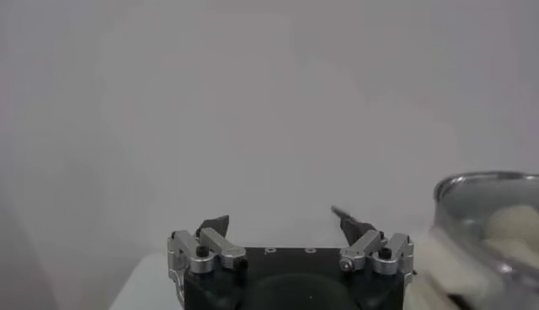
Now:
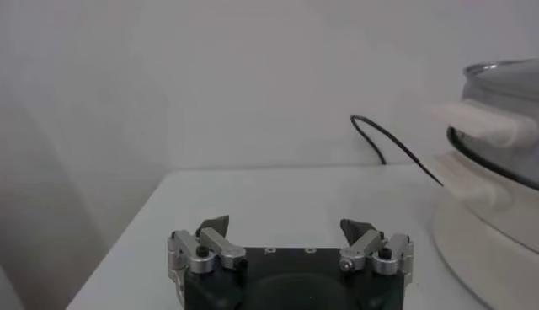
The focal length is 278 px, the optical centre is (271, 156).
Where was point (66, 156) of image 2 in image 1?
[43, 228]
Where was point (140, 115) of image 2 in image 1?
[126, 189]
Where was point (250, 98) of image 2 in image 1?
[239, 175]
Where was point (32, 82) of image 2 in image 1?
[17, 155]
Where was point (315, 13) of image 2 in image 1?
[303, 99]
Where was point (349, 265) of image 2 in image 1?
on the gripper
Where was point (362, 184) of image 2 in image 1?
hidden
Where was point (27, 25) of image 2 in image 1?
[20, 103]
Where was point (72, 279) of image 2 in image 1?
out of view
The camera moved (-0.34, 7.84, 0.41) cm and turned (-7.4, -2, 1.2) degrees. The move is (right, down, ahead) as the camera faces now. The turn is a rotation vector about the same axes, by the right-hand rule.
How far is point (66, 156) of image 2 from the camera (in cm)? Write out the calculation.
In image 1: (43, 228)
Lens distortion: small
Corrected for the turn = (43, 228) rotated by (7.4, 2, -1.2) degrees = (65, 194)
Parallax in y = 194 − 156 = 38 px
Pixels from centre = 194 − 156 = 38 px
Depth = (focal length × move down − pixels from centre × move ahead) / parallax = (278 × 7.84 − 38 × 0.41) / 38 = (2179.52 − 15.58) / 38 = 2163.94 / 38 = 56.9 cm
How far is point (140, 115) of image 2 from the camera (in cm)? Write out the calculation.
In image 1: (126, 189)
Lens distortion: small
Corrected for the turn = (126, 189) rotated by (7.4, 2, -1.2) degrees = (139, 156)
Parallax in y = 156 − 115 = 41 px
Pixels from centre = 156 − 156 = 0 px
Depth = (focal length × move down − pixels from centre × move ahead) / parallax = (278 × 7.84 − 0 × 0.41) / 41 = (2179.52 − 0) / 41 = 2179.52 / 41 = 53.2 cm
